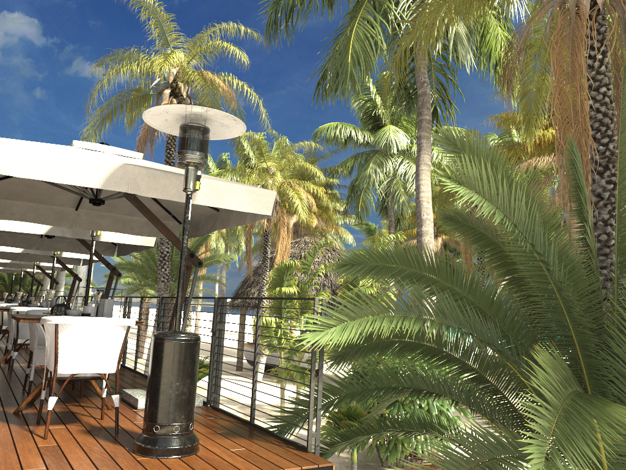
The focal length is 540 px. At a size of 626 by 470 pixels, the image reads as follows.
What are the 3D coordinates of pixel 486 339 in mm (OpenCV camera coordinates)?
(1280, 848, 3988)

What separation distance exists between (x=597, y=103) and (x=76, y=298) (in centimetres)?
1044

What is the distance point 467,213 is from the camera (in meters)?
5.77

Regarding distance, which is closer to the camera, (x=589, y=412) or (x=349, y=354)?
(x=589, y=412)

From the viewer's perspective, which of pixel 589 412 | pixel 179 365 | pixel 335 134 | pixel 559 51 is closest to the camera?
pixel 589 412

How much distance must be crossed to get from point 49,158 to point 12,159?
0.71 ft

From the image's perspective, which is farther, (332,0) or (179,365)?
(332,0)

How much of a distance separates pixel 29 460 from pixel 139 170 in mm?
1964

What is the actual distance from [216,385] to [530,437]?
2.70m

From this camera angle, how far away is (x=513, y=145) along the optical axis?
18.1 m

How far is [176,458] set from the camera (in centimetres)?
321

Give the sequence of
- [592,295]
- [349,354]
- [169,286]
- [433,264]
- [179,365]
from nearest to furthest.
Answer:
[179,365]
[592,295]
[433,264]
[349,354]
[169,286]

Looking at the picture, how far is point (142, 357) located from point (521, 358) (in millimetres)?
25541

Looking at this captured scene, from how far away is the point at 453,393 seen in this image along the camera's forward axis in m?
4.27

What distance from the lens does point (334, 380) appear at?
14.0 ft

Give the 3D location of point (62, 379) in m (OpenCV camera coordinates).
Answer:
(-1.87, 1.16, 4.04)

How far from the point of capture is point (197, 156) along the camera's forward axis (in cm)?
360

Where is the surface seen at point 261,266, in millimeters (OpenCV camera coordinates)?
(-2252, 1824, 23635)

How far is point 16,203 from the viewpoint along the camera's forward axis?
5.61 m

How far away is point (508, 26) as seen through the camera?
1385 cm

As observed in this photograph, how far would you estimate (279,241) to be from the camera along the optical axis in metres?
20.9

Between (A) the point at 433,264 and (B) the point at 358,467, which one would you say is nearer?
(A) the point at 433,264

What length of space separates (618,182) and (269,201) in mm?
2761
